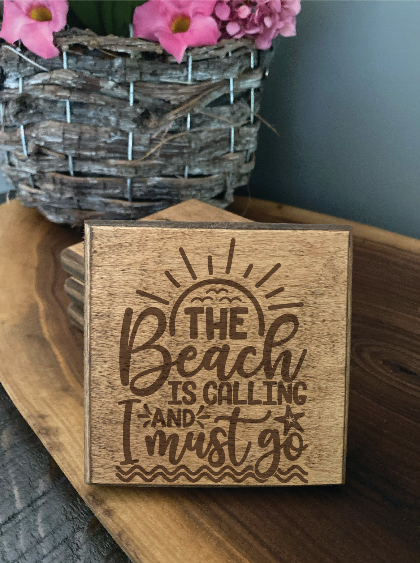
> How far should the jaws open to grab the wooden coaster at (215, 353)?
111 mm.
> Distance of the wooden coaster at (215, 353) from the lens?
254 mm.
